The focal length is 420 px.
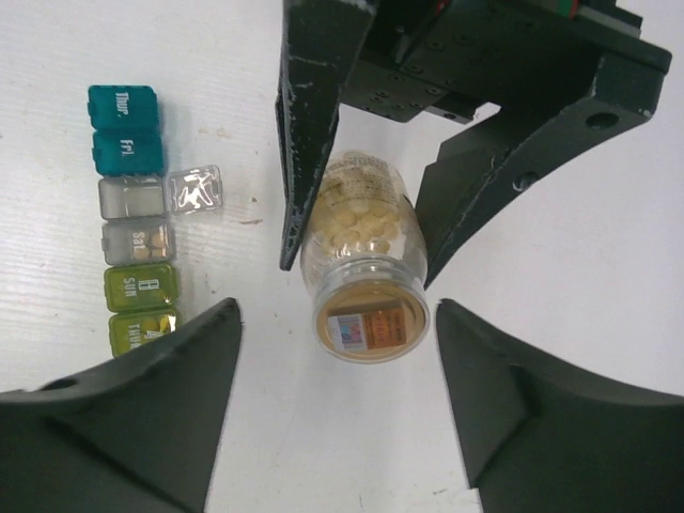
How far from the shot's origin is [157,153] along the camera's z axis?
269 millimetres

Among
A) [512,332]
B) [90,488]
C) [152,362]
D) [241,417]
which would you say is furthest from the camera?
[512,332]

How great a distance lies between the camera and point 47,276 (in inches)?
10.54

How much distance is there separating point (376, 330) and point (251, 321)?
178mm

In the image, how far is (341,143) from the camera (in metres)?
0.326

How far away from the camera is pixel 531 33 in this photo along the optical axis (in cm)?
10.5

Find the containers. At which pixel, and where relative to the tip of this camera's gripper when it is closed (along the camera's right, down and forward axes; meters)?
(134, 223), offset (-0.132, -0.040, 0.114)

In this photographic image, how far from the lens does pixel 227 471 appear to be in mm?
294

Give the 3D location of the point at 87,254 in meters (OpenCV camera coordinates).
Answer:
(-0.171, -0.003, 0.275)

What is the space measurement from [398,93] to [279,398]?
0.231m

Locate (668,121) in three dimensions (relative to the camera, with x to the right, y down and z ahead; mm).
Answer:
(337, -144, 428)

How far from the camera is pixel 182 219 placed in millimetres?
292

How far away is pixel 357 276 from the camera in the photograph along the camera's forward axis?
134mm

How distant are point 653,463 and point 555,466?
0.020m

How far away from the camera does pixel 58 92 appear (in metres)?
0.273

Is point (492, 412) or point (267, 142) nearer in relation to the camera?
point (492, 412)

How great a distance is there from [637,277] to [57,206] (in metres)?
0.501

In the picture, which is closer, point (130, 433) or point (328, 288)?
point (130, 433)
